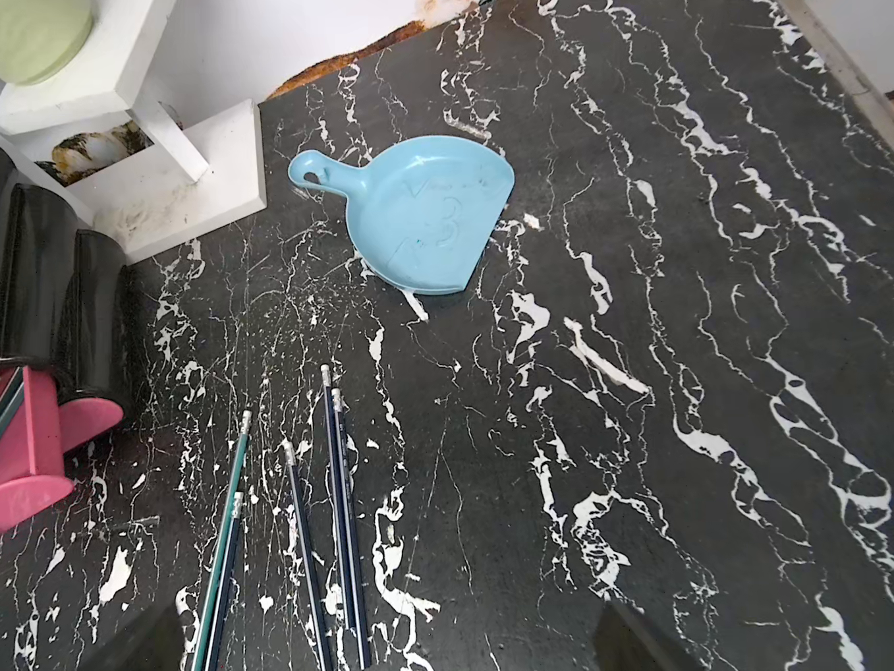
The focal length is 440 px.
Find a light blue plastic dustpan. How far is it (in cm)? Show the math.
Location: (429, 194)
Edge pixels: (363, 256), (420, 136)
Apparent size = sqrt((420 - 363)^2 + (256 - 136)^2) = 133 px
Physical size ≈ 12.2 cm
Depth = focal length * physical size / apparent size = 440 * 12.2 / 133 = 40.4 cm
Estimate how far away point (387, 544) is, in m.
0.317
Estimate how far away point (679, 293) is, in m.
0.314
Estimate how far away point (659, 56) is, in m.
0.386
